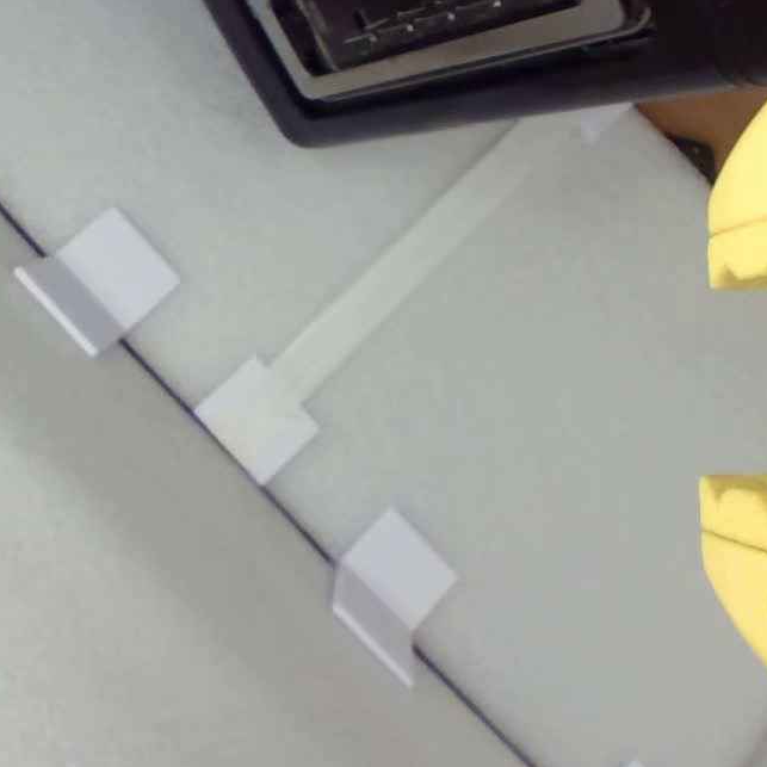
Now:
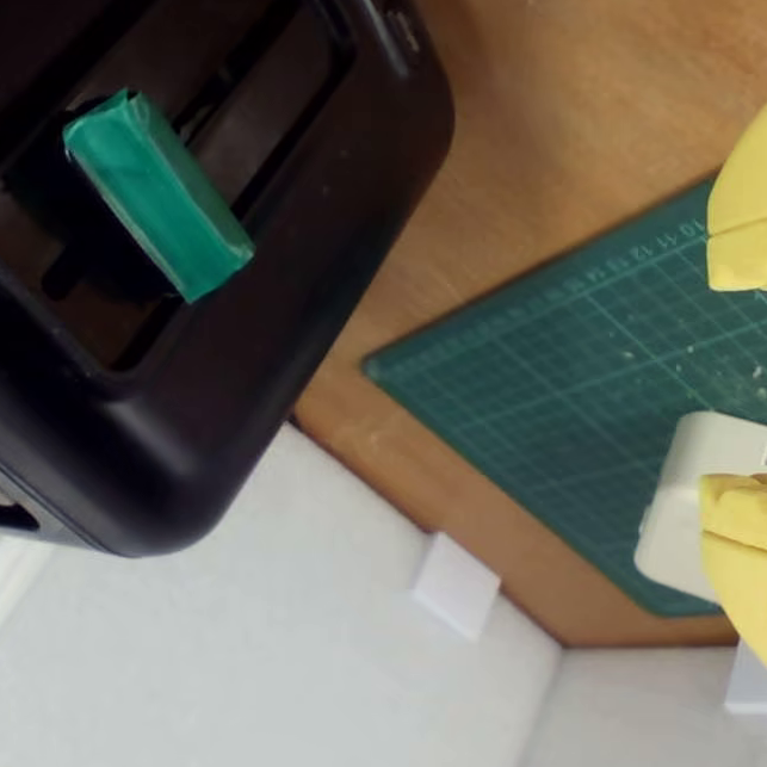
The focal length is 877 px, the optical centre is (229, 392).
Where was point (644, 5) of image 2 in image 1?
out of view
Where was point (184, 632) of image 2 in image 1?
[563, 352]
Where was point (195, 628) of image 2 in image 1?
[574, 350]
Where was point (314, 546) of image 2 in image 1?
[703, 306]
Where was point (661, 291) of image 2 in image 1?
out of view
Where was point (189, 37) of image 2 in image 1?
out of view
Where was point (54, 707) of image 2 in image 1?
[438, 383]
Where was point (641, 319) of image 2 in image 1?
out of view
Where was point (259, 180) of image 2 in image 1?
out of view
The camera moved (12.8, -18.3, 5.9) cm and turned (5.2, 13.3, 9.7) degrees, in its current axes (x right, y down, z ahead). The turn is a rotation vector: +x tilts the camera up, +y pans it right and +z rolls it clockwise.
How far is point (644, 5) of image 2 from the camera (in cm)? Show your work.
In image 1: out of view, so can't triangulate
Depth by eye ~ 36.7 cm
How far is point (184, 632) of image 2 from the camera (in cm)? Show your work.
In image 1: (563, 352)
Lens distortion: small
Without the rotation = (563, 352) rotated by (-5.2, -13.3, -9.7) degrees = (341, 396)
Shift in y = 396 - 632 = -236 px
Pixels from centre = 396 - 392 = 4 px
Depth = (focal length * move down - pixels from centre * move ahead) / shift = (877 * (-18.3) - 4 * 5.9) / (-236) = (-16049.1 - 23.6) / (-236) = -16072.7 / (-236) = 68.1 cm
